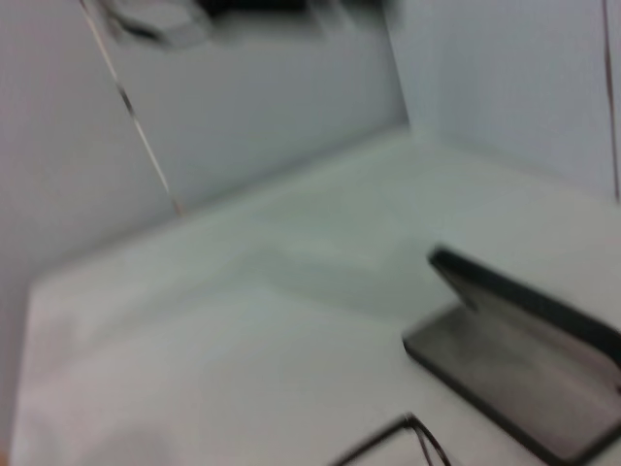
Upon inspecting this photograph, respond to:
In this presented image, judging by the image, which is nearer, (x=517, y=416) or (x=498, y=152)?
(x=517, y=416)

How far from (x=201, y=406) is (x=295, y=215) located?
1.103 ft

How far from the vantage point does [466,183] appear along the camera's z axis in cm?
74.5

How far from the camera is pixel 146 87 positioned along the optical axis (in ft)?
2.544

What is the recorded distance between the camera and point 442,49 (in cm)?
73.6

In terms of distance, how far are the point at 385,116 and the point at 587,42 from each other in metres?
0.396

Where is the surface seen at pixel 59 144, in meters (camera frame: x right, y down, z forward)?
(-0.338, -0.118, 0.778)

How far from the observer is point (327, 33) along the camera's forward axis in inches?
32.64

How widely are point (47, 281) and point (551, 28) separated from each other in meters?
0.703

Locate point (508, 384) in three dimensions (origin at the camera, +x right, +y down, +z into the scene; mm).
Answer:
(144, 113, 445)

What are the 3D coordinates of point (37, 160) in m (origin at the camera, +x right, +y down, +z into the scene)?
(-0.364, -0.096, 0.772)

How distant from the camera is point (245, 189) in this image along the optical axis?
0.885 m

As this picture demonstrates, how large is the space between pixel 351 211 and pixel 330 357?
0.272 meters

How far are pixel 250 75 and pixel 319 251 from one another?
0.286 metres

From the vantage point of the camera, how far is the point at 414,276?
60.6 cm

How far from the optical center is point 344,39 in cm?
84.0

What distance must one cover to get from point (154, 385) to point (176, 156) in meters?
0.369

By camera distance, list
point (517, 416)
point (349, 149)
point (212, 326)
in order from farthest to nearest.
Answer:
point (349, 149)
point (212, 326)
point (517, 416)

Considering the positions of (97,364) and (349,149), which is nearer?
(97,364)

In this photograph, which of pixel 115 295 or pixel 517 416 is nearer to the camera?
pixel 517 416

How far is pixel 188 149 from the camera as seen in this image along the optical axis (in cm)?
82.6

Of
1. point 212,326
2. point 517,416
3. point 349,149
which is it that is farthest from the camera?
point 349,149

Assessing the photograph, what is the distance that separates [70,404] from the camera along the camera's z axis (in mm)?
579
